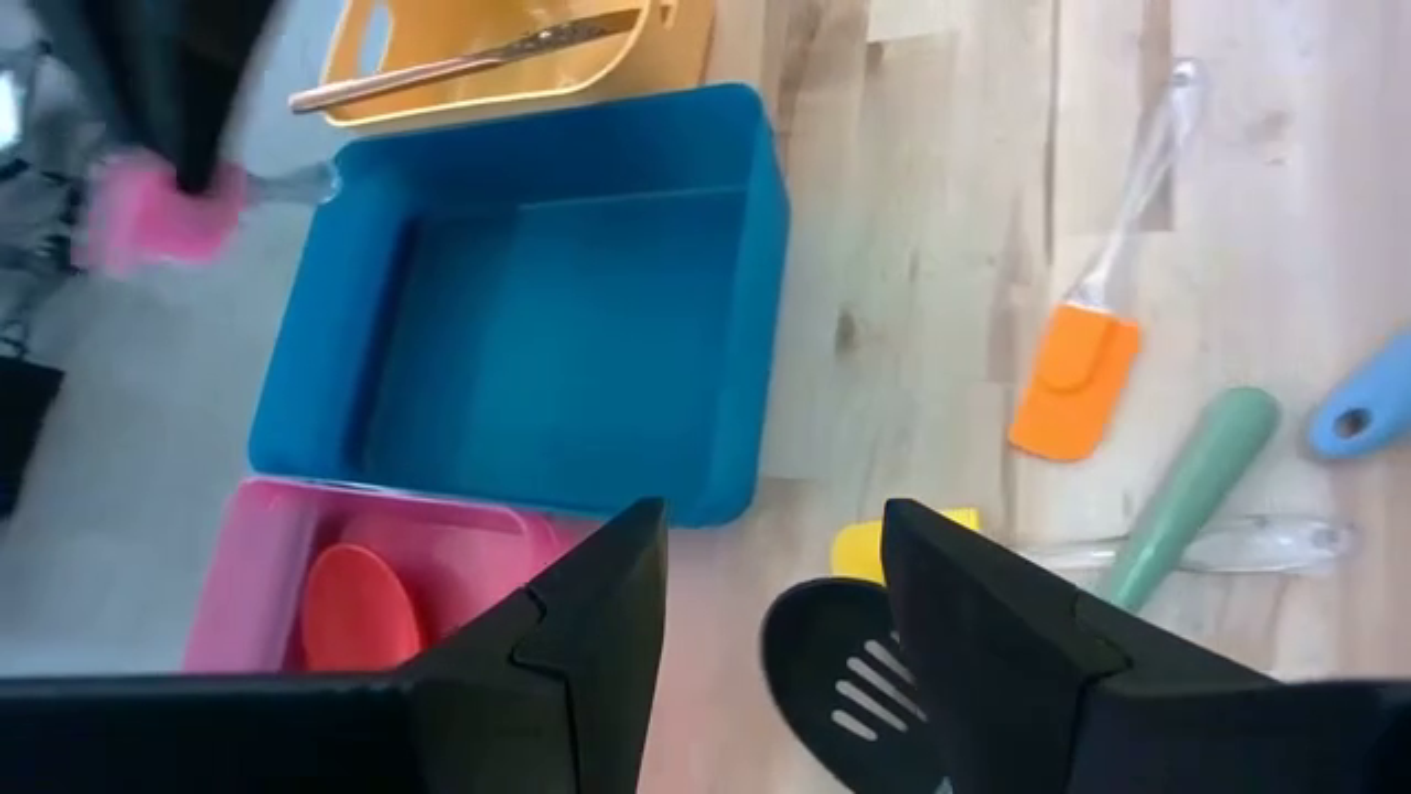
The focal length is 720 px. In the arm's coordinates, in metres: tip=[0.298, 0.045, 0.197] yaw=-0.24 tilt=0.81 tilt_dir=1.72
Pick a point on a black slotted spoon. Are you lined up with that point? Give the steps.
Black slotted spoon: pixel (834, 671)
Spot straight below the gripper: (922, 627)
Offset right in the image ≈ -0.030 m
Offset up in the image ≈ -0.016 m
Image right, in the arm's axes = (cos(yaw), sin(yaw)) = (cos(-0.24), sin(-0.24)) = (0.971, -0.238)
Image up, in the arm's axes = (-sin(yaw), cos(yaw)) = (0.238, 0.971)
Move = offset right * image right + offset up * image up = -0.030 * (0.971, -0.238) + (-0.016) * (0.238, 0.971) = (-0.033, -0.008) m
Target = tip + move = (0.298, 0.045) + (-0.033, -0.008) = (0.265, 0.037) m
Distance to move = sqrt((-0.033)^2 + (-0.008)^2) = 0.034 m
Lined up (within 0.02 m)? 0.034 >= 0.02, so no
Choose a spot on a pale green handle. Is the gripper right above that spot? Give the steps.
Pale green handle: pixel (1237, 422)
Spot straight below the gripper: (922, 627)
Offset right in the image ≈ 0.116 m
Offset up in the image ≈ 0.062 m
Image right, in the arm's axes = (cos(yaw), sin(yaw)) = (cos(-0.24), sin(-0.24)) = (0.971, -0.238)
Image up, in the arm's axes = (-sin(yaw), cos(yaw)) = (0.238, 0.971)
Move = offset right * image right + offset up * image up = 0.116 * (0.971, -0.238) + 0.062 * (0.238, 0.971) = (0.127, 0.033) m
Target = tip + move = (0.298, 0.045) + (0.127, 0.033) = (0.425, 0.078) m
Distance to move = sqrt(0.127^2 + 0.033^2) = 0.131 m
Lined up (within 0.02 m)? 0.131 >= 0.02, so no
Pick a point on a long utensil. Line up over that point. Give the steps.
Long utensil: pixel (364, 87)
Spot straight below the gripper: (922, 627)
Offset right in the image ≈ -0.244 m
Offset up in the image ≈ 0.272 m
Image right, in the arm's axes = (cos(yaw), sin(yaw)) = (cos(-0.24), sin(-0.24)) = (0.971, -0.238)
Image up, in the arm's axes = (-sin(yaw), cos(yaw)) = (0.238, 0.971)
Move = offset right * image right + offset up * image up = -0.244 * (0.971, -0.238) + 0.272 * (0.238, 0.971) = (-0.172, 0.322) m
Target = tip + move = (0.298, 0.045) + (-0.172, 0.322) = (0.126, 0.367) m
Distance to move = sqrt((-0.172)^2 + 0.322^2) = 0.365 m
Lined up to begin with (within 0.02 m)? 0.365 >= 0.02, so no
